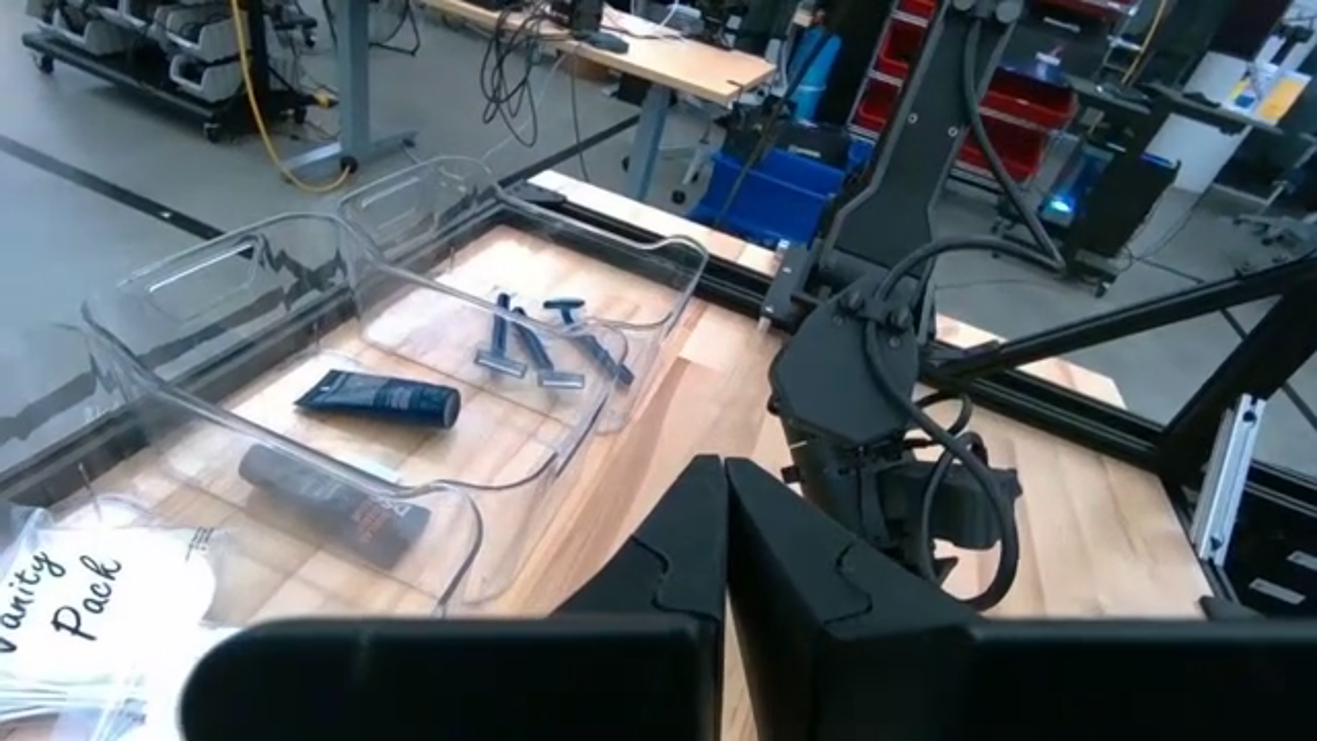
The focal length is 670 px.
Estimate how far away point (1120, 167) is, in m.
3.28
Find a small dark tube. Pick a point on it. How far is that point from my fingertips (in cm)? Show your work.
Where the fingertips would meet: at (725, 493), depth ~ 11.0 cm
Small dark tube: at (381, 398), depth ~ 44.4 cm
Ahead = object depth - fingertip depth = 44.4 - 11.0 = 33.4 cm
Right of the fingertips ~ -19.9 cm
Down from the fingertips ~ -0.4 cm
Straight-line distance = sqrt(ahead**2 + right**2 + down**2) = sqrt(33.4**2 + (-19.9)**2 + (-0.4)**2) = 38.9 cm
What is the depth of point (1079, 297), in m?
3.43
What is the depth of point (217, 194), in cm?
223.9
